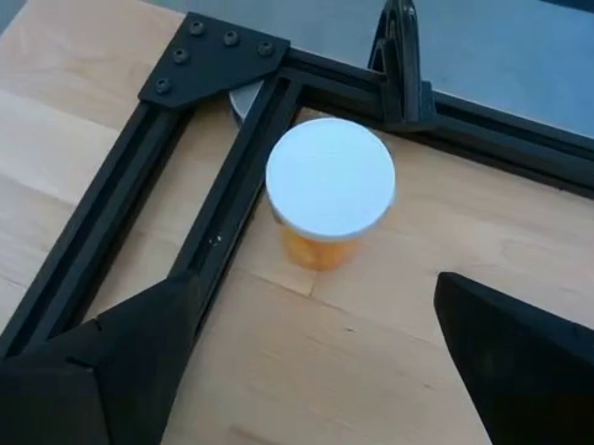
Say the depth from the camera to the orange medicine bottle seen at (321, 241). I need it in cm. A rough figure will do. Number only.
14
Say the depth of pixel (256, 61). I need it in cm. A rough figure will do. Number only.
21
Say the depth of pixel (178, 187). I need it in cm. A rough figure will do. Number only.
21
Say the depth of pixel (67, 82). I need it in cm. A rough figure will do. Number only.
23
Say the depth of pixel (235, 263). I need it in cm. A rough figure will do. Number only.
20
